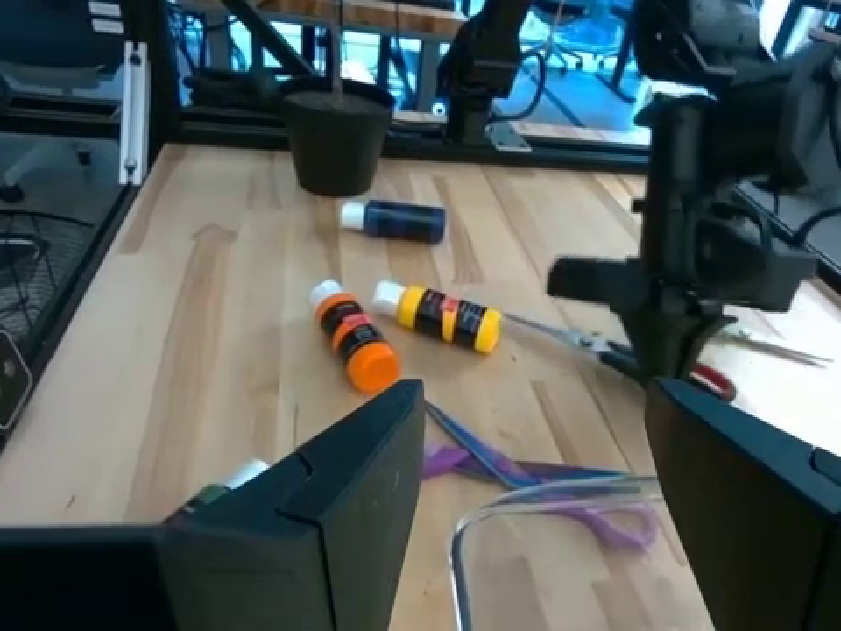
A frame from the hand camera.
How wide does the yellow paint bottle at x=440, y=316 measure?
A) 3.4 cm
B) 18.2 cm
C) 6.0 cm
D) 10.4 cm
A
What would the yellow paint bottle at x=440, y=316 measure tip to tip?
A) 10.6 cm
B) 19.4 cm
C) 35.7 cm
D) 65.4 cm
A
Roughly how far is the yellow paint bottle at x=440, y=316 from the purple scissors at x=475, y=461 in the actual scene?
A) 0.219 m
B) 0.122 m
B
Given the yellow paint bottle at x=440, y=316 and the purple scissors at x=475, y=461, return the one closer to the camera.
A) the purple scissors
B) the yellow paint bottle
A
